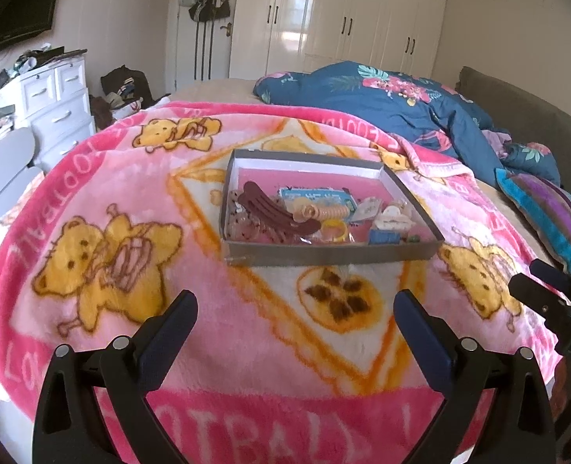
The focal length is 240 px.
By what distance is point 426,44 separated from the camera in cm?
182.1

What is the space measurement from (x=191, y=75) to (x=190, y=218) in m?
3.270

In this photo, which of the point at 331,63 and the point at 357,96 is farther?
the point at 331,63

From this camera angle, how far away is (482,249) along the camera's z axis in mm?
336

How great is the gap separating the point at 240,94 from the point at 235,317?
1.079 metres

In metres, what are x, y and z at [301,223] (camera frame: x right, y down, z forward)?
(0.019, -0.010, 0.288)

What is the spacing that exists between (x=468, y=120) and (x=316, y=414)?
0.856 metres

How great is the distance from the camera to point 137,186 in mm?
340

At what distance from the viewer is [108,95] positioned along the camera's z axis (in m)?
1.320

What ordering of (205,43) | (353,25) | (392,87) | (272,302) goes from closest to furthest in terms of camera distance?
1. (272,302)
2. (392,87)
3. (353,25)
4. (205,43)

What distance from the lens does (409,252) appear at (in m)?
0.293

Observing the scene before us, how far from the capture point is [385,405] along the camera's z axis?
0.517ft

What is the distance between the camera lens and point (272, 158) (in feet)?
1.378

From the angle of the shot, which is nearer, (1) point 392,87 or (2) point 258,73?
(1) point 392,87

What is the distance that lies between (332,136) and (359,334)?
494 mm

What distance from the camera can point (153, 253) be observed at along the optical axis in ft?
0.831

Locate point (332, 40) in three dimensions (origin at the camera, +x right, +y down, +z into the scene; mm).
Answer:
(474, -2028, 1933)

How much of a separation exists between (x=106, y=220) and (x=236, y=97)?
88.1 cm

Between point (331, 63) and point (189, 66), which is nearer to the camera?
point (331, 63)

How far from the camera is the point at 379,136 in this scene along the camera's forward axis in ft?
1.863

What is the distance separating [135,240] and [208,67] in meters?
3.215

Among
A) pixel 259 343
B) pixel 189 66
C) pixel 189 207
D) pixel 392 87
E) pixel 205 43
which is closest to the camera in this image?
pixel 259 343

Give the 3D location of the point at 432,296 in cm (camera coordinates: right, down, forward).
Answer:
(18.5, 8.3, 25.7)
